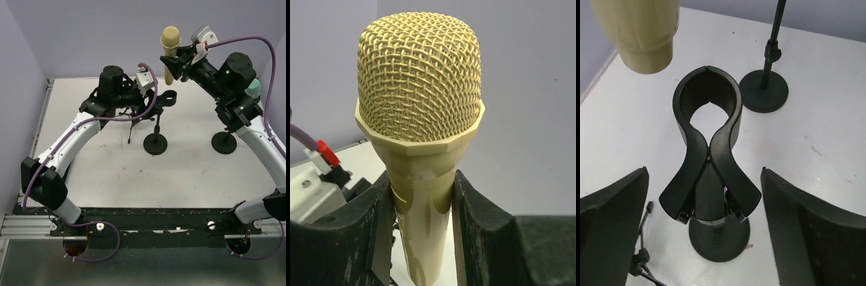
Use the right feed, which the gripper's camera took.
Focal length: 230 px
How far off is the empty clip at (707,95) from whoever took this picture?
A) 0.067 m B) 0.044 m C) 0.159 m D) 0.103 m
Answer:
C
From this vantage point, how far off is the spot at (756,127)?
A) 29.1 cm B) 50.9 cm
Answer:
B
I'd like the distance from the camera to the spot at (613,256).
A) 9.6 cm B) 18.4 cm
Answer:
A
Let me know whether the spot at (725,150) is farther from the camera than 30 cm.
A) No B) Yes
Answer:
A
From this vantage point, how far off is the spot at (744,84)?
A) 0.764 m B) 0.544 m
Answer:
B
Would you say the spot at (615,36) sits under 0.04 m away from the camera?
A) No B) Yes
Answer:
A
